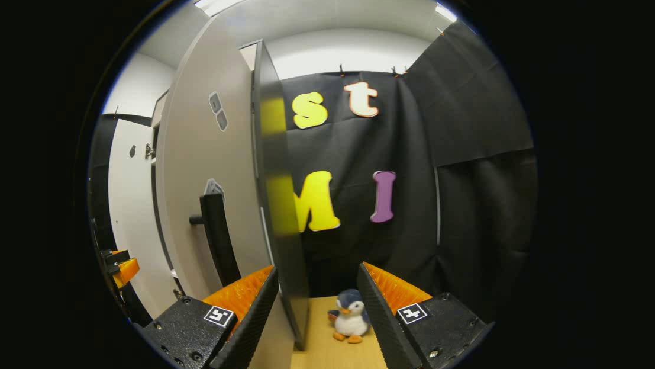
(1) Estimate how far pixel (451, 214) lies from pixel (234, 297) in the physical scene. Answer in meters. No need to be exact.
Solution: About 1.05 meters
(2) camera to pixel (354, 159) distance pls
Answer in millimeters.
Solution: About 896 millimeters
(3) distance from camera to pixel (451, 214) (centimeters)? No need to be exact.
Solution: About 80 centimeters
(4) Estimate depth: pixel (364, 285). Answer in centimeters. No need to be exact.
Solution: About 11 centimeters
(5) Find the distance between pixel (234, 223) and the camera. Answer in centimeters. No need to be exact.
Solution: About 21 centimeters
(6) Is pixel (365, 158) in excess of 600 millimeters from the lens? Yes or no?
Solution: Yes
